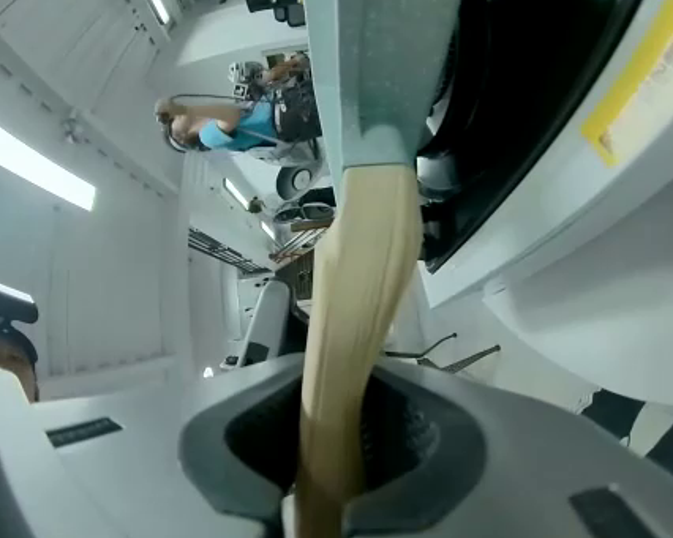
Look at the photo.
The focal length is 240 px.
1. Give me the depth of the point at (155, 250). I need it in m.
Approximately 2.37m.
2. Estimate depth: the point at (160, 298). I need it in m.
Approximately 2.40m.
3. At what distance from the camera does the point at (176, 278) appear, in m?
Approximately 2.43m.
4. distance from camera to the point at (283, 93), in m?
Approximately 0.89m.
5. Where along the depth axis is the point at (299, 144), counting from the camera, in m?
Approximately 1.05m.
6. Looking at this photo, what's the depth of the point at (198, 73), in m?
Approximately 2.05m.
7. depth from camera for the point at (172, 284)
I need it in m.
Approximately 2.42m.
